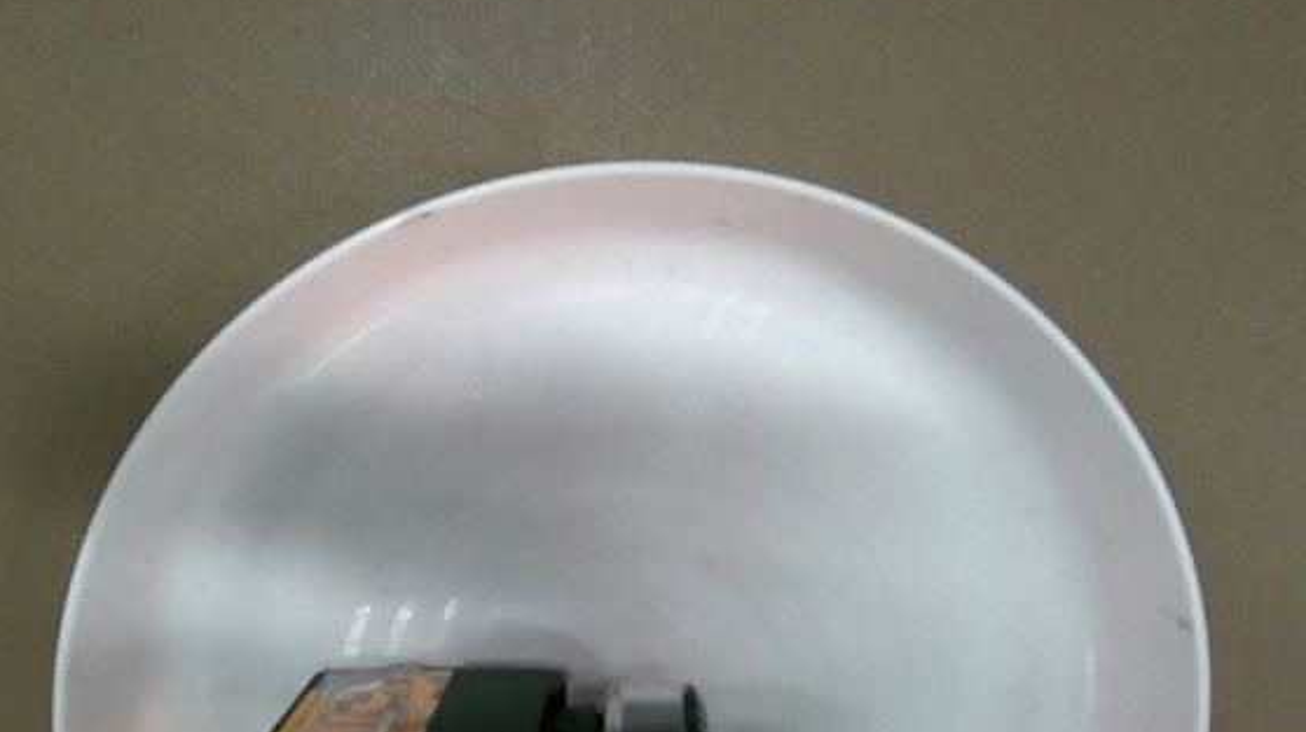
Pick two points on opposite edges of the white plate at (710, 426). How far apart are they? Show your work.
True span ≈ 17.2 cm
Edges: (114, 477), (1200, 602)
Span in the image = √((1200 − 114)² + (602 − 477)²) = 1093 px
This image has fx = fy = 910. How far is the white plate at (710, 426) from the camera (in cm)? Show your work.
Distance from the camera = focal length × true span / span in the image = 910 × 17.2 / 1093 = 14.3 cm
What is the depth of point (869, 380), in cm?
14.9
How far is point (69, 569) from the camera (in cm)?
15.8
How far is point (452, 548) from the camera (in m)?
0.155
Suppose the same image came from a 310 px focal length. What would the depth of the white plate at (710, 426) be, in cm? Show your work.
Distance from the camera = focal length × true span / span in the image = 310 × 17.2 / 1093 = 4.9 cm
